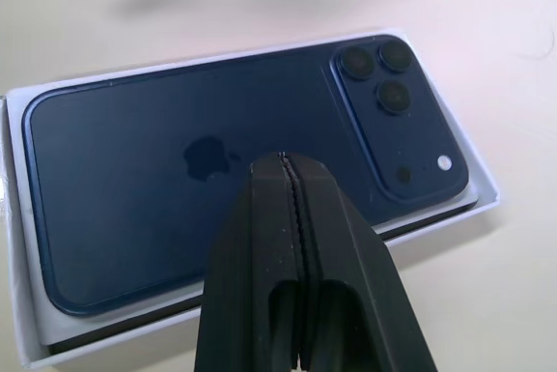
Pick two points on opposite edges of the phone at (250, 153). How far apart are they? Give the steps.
True span ≈ 15.2 cm
Edge pixels: (32, 212), (436, 104)
Span in pixels = √((436 - 32)² + (212 - 104)²) = 418 px
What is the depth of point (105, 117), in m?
0.121
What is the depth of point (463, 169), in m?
0.151
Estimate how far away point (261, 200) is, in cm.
7.1
